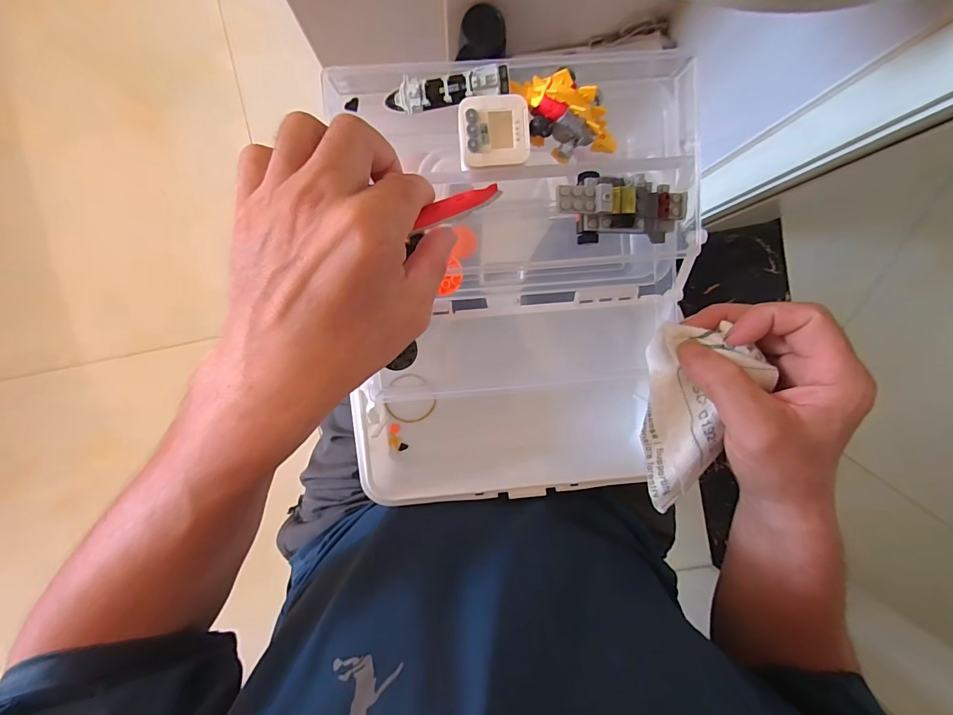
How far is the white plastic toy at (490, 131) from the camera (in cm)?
24.4
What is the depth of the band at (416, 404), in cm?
39.6
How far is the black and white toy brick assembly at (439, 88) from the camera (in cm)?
24.5
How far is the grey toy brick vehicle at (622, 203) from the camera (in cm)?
25.9
